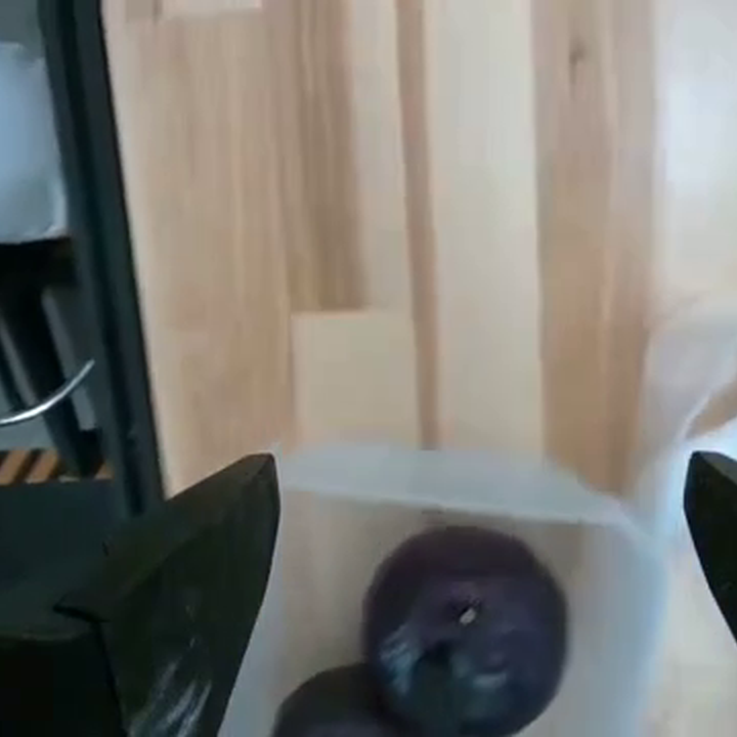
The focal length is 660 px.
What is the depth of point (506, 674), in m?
0.196
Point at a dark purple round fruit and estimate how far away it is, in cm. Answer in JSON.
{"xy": [465, 611], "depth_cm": 19.9}
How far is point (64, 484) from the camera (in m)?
1.210
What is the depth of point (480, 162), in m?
0.221
